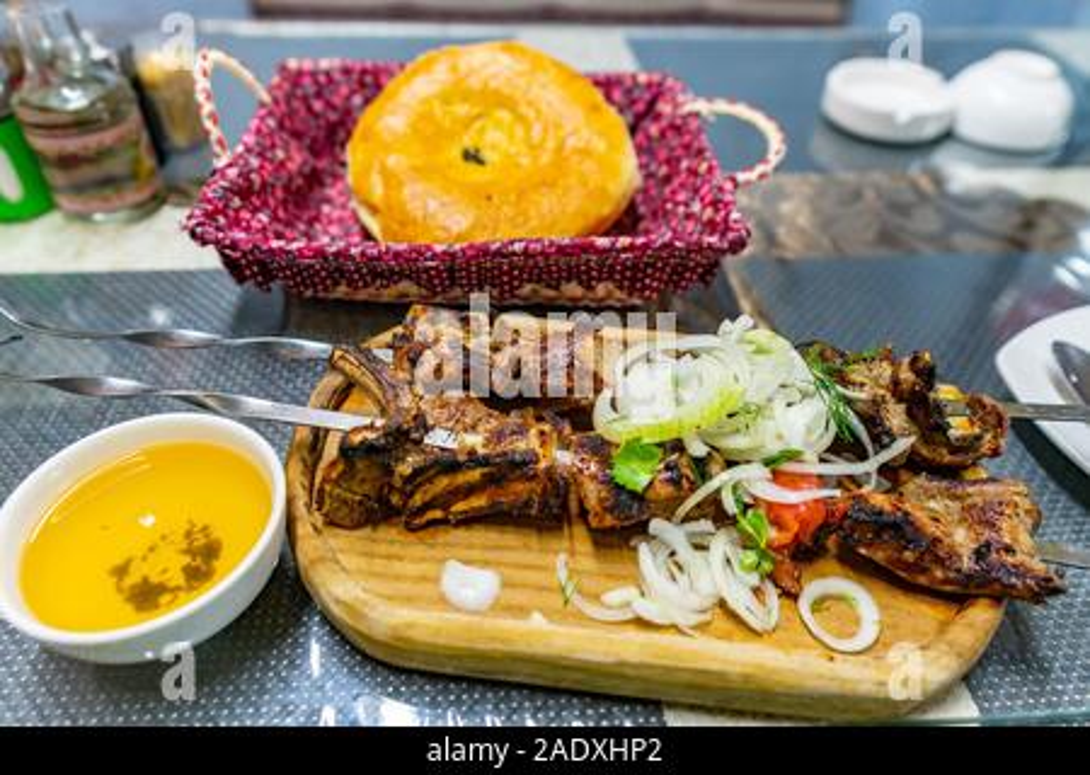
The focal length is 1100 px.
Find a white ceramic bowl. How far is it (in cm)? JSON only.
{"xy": [887, 100], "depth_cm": 77.5}
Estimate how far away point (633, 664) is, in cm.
41.6
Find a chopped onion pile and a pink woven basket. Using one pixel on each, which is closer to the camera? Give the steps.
Chopped onion pile: at (754, 439), depth ≈ 46.0 cm
Pink woven basket: at (342, 260), depth ≈ 53.4 cm
Comparison: 46.0 < 53.4
Closer to the camera: chopped onion pile
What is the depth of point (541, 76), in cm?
61.8
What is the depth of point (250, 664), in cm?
43.8
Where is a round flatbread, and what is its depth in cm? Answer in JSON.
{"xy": [490, 151], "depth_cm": 60.4}
